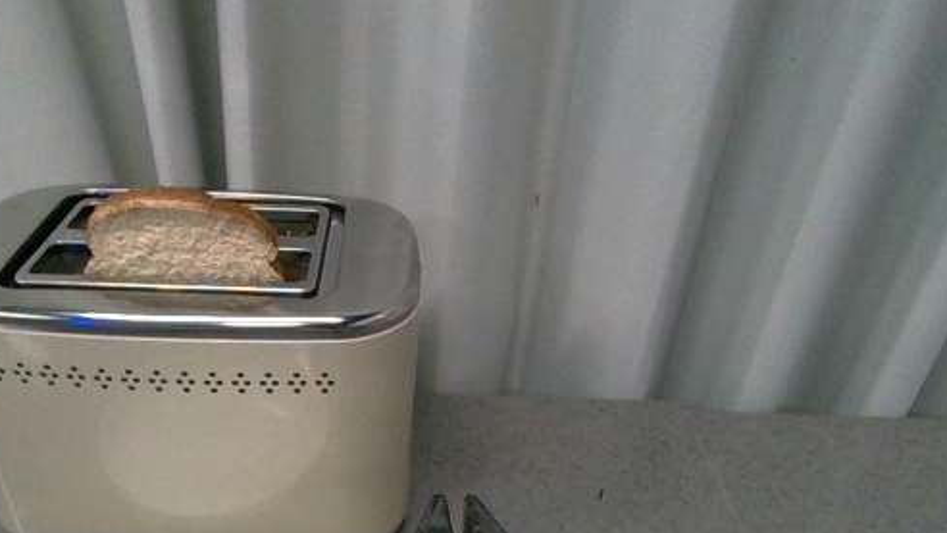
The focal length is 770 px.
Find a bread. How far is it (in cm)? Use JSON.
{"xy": [147, 233], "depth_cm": 37.4}
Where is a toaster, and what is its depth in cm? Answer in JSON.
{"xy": [160, 426], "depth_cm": 38.6}
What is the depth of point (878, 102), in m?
0.48
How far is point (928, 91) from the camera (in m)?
0.50
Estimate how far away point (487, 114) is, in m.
0.52
